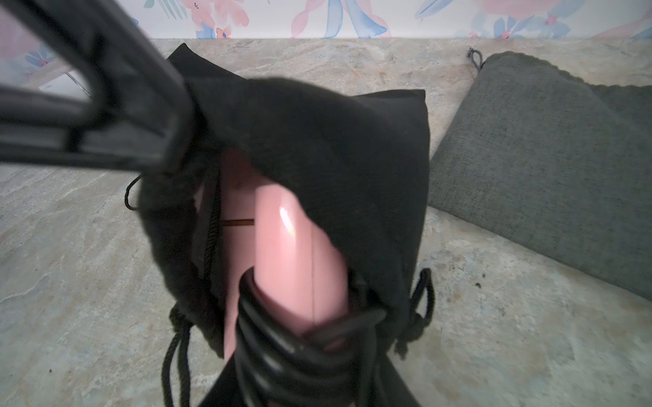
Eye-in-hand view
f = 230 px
How far from the camera would you say the flat grey pouch at <547, 148> is? (Unit: cm) Roughly is fine. Around 25 cm
Find the real distance, not the image one, between the surface at <67, 252> and the surface at <518, 195>. (Unit: cm) Roughly is fine. Around 51 cm
Find out if the pink hair dryer at <295, 254> is farther than 10 cm from the camera
True or false? False
How far into the scene is the surface at <436, 324>, counting from the camera? (Unit: cm) Roughly is fine. Around 20 cm
